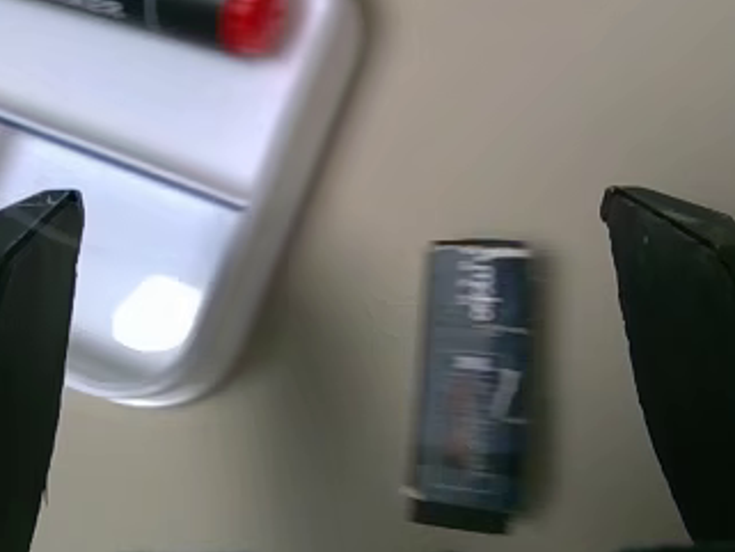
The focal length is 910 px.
Any idea how wide the small grey metallic clip at (479, 381) is?
Answer: roughly 0.7 inches
Give me a length estimate for the small grey metallic clip at (479, 381).
Answer: roughly 1.8 inches
How much distance lies between the glossy white pencil case at (312, 115) and the small grey metallic clip at (479, 381), point to point?
Answer: roughly 2.1 inches
